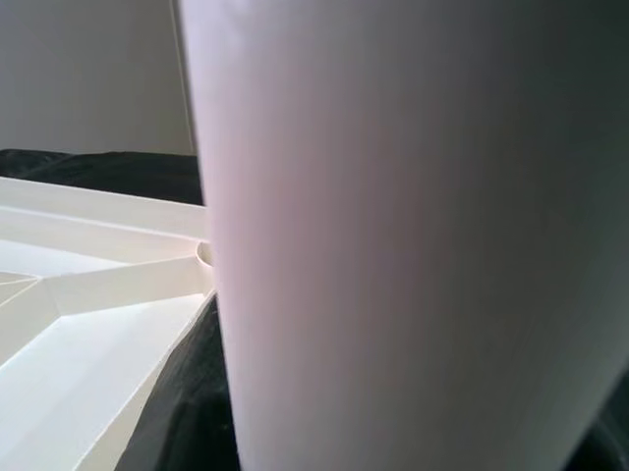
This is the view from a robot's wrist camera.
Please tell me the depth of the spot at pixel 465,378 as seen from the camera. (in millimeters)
roughly 62 millimeters
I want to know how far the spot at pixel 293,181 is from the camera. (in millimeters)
roughly 57 millimeters
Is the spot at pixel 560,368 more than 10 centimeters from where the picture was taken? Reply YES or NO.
NO
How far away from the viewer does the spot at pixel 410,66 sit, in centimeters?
roughly 4.8 centimeters
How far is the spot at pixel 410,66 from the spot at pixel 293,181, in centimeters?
roughly 2.1 centimeters
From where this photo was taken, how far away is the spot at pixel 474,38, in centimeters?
roughly 4.6 centimeters
